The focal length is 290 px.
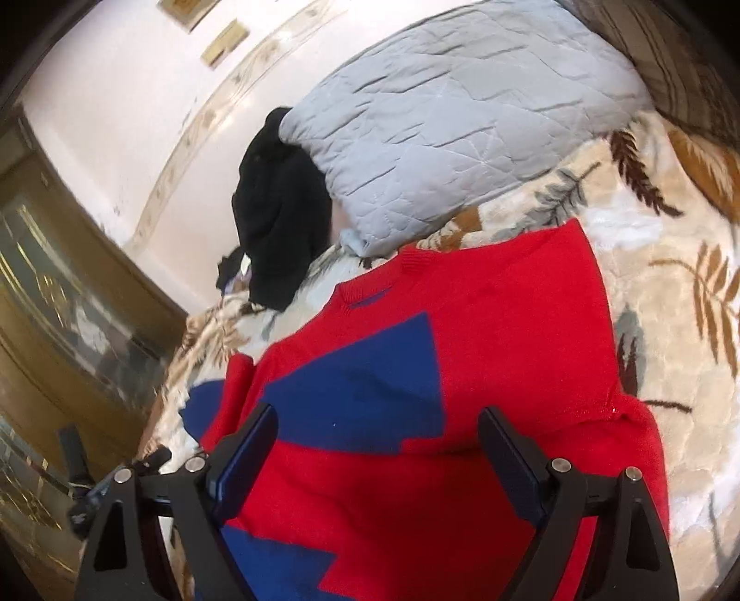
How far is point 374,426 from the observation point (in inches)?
7.63

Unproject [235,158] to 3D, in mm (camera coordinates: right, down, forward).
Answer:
(-443, -527, 711)

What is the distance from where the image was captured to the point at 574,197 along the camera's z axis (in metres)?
0.214

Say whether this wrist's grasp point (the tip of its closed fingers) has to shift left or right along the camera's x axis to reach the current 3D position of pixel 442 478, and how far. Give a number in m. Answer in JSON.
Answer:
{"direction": "right", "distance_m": 0.039}

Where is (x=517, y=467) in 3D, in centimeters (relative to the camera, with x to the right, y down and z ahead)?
(4.5, 4.5, 7.4)

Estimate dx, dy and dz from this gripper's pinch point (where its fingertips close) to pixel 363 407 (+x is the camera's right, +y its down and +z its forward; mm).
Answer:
(-10, 26, 82)

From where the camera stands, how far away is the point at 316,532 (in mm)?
162

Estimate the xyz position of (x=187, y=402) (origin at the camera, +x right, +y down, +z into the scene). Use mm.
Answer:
(-368, 153, 456)

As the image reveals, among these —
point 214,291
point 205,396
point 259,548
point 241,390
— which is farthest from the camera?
point 214,291

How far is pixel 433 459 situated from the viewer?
161 millimetres

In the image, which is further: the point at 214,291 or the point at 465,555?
the point at 214,291

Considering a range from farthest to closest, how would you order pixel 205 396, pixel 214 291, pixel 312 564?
pixel 214 291 > pixel 205 396 > pixel 312 564

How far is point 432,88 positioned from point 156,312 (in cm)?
139.6

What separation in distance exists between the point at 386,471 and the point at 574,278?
0.614 ft

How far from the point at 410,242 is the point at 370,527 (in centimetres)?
31.2

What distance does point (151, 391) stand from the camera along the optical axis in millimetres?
985

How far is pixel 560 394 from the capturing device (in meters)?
0.135

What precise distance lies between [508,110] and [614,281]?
24.6 centimetres

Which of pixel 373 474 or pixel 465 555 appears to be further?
pixel 373 474

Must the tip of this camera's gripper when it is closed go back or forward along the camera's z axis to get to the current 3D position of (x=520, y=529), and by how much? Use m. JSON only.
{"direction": "back", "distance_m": 0.027}

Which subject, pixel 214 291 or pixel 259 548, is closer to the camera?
pixel 259 548

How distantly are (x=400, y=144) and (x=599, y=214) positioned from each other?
24.6cm

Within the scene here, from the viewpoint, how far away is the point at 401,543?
13.1cm

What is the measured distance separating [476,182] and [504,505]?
0.315 m

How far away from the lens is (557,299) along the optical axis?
17.0 centimetres

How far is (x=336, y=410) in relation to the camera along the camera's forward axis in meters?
0.228

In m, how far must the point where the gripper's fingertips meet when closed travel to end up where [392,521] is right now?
0.086
